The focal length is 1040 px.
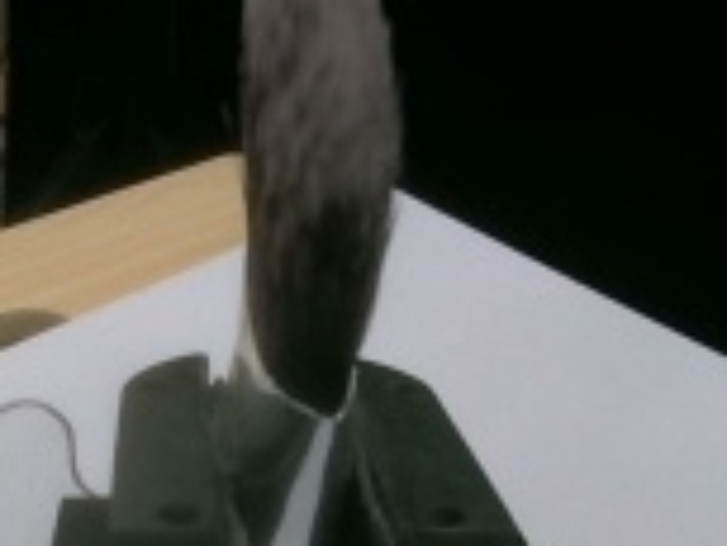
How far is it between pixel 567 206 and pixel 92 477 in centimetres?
83.7

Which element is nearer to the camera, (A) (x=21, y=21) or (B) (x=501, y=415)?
(B) (x=501, y=415)

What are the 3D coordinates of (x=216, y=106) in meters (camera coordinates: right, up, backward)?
(-0.206, 0.228, -1.439)

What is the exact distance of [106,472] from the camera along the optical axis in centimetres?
35.9

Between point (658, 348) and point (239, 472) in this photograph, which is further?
point (658, 348)

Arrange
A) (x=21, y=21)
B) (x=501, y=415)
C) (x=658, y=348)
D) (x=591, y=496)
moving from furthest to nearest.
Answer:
(x=21, y=21)
(x=658, y=348)
(x=501, y=415)
(x=591, y=496)

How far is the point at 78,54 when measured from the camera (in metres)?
1.378

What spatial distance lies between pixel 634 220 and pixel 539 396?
646mm

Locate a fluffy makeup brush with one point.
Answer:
(306, 168)

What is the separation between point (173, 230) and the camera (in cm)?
56.2

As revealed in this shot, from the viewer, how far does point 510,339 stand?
0.509 metres

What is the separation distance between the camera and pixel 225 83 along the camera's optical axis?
55.50 inches

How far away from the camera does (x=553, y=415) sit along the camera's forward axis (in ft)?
1.522

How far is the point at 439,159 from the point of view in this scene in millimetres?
1210

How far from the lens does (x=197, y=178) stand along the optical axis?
62.2cm

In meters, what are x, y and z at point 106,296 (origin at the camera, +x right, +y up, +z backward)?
(-0.125, -0.011, -0.493)

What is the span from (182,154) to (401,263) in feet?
3.299

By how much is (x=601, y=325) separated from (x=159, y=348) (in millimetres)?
230
